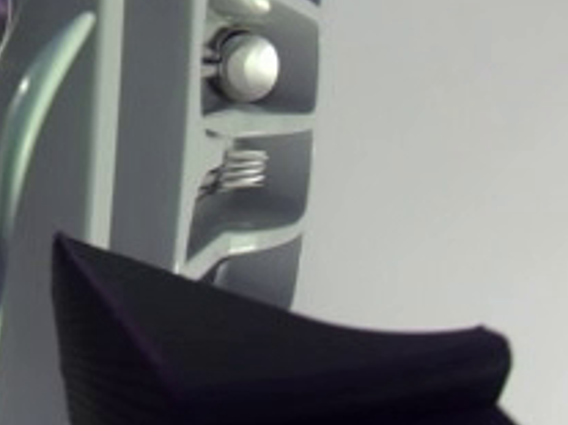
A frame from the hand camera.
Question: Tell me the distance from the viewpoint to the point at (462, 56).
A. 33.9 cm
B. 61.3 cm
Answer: B. 61.3 cm

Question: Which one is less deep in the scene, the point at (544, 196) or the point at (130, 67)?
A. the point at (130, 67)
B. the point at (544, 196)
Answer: A. the point at (130, 67)

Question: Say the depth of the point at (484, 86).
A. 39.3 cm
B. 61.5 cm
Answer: B. 61.5 cm

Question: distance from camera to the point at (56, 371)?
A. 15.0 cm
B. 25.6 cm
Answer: A. 15.0 cm

